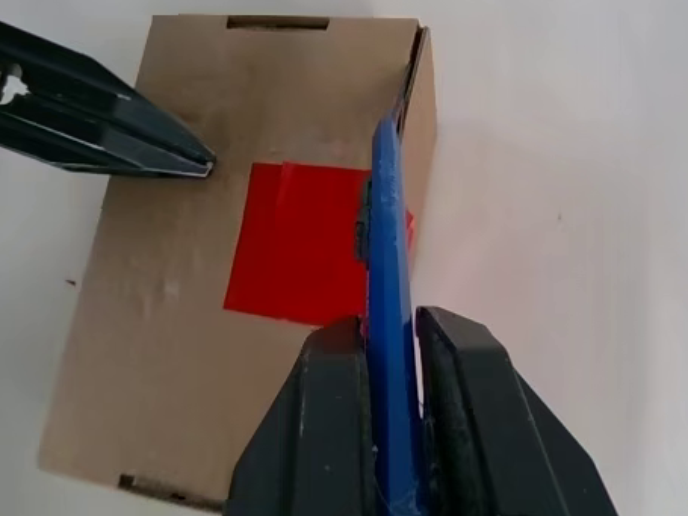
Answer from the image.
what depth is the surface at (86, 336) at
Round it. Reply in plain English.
Close to 6 in.

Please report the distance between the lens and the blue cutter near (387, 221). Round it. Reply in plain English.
I'd estimate 4 in.

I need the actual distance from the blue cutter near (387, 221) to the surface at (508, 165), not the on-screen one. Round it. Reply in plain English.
Roughly 5 in in a straight line.

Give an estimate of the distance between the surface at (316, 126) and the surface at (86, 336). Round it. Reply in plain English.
3 in

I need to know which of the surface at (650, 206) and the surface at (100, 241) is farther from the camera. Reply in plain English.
The surface at (650, 206), it's more distant.

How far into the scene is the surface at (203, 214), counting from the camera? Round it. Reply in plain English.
Maybe 7 in.

